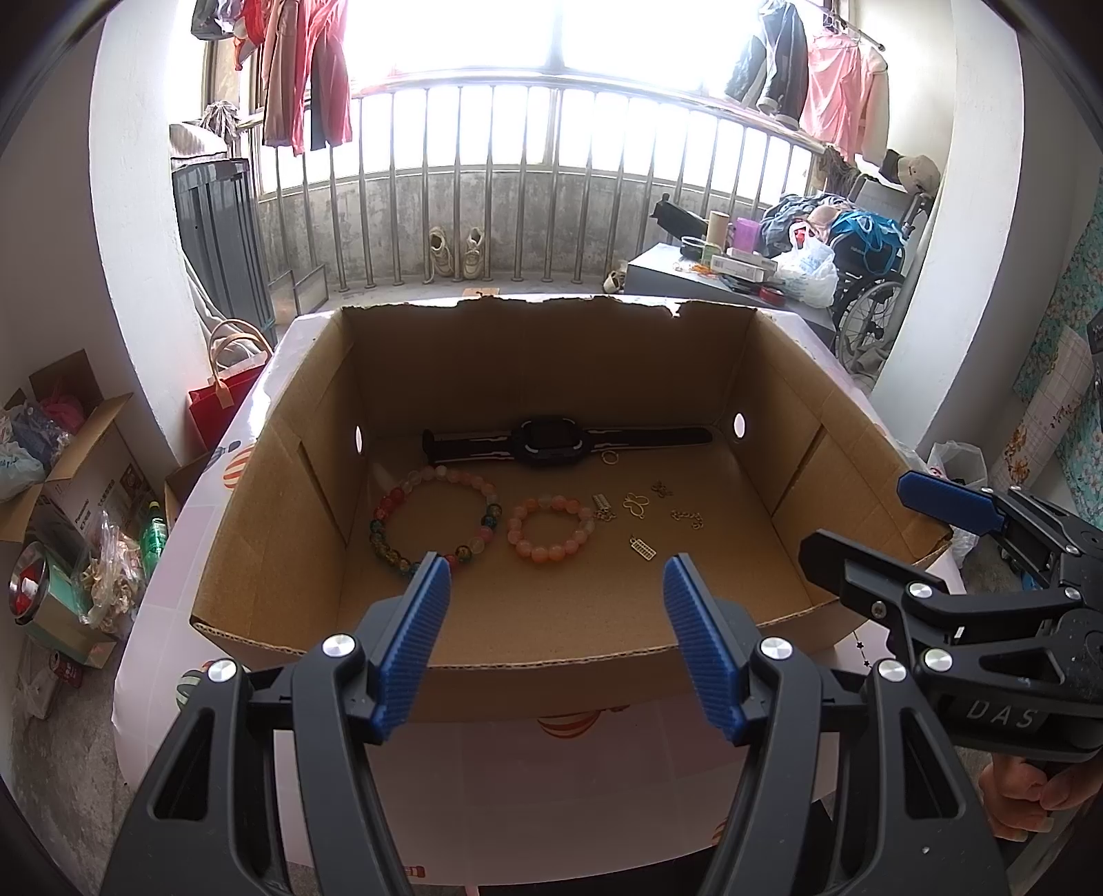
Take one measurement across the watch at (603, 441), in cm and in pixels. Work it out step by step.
Physical size ≈ 23.0 cm
Edges: (422, 441), (711, 441)
Size in the image = 711 − 422 = 289 px
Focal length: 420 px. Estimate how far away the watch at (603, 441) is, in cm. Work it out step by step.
Depth = focal length × physical size ÷ size in the image = 420 × 23.0 ÷ 289 = 33.4 cm
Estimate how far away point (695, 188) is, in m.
1.65
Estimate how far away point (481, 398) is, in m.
0.31
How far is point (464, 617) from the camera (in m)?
0.22
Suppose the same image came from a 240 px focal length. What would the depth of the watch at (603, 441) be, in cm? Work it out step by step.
Depth = focal length × physical size ÷ size in the image = 240 × 23.0 ÷ 289 = 19.1 cm
